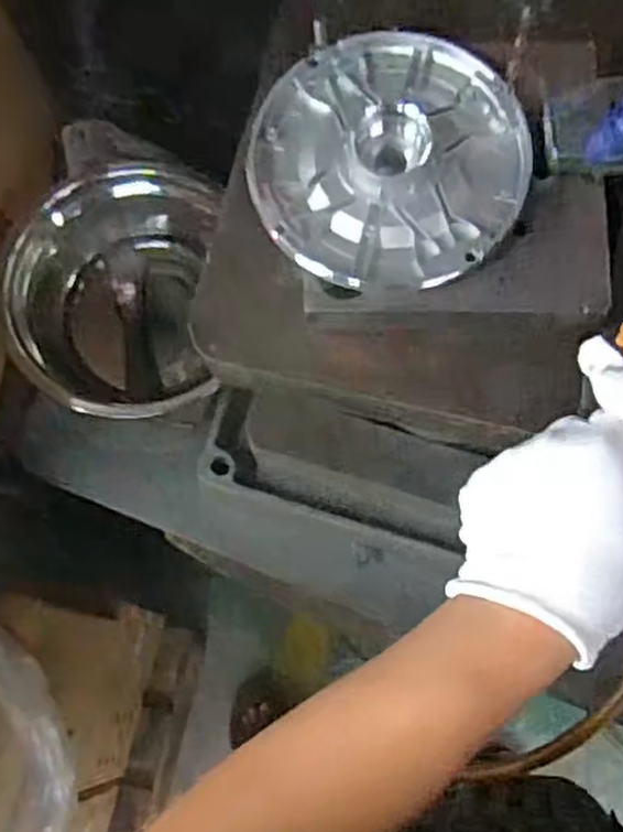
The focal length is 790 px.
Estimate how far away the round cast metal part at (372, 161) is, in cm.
38.9
